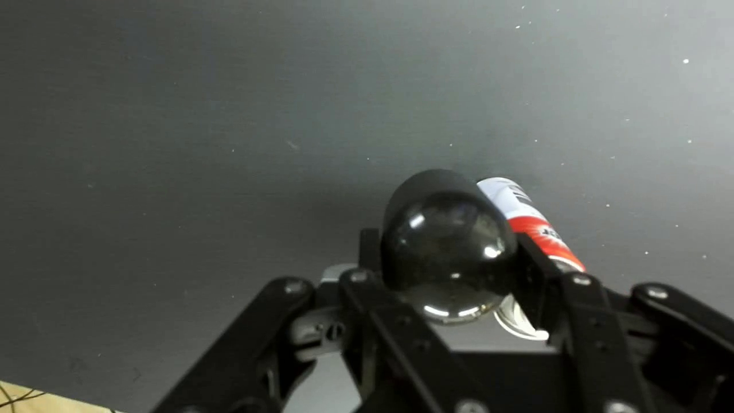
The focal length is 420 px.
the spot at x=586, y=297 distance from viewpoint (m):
0.114
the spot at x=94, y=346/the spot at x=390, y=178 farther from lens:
spot at x=94, y=346
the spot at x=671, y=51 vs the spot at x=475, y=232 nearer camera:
spot at x=475, y=232
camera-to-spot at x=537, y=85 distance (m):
0.315
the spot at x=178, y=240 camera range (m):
0.395
